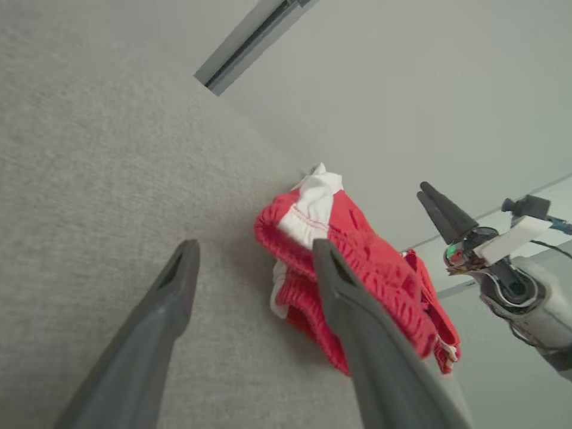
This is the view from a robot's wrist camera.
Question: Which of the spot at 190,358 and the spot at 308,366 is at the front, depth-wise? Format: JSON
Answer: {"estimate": "spot at 190,358"}

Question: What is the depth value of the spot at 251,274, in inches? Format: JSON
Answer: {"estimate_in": 6.4}

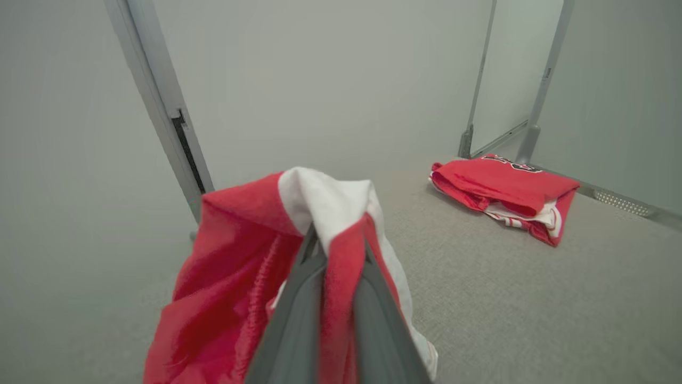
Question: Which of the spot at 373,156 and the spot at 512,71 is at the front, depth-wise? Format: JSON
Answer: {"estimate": "spot at 373,156"}

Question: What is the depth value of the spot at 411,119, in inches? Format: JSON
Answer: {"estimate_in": 34.2}

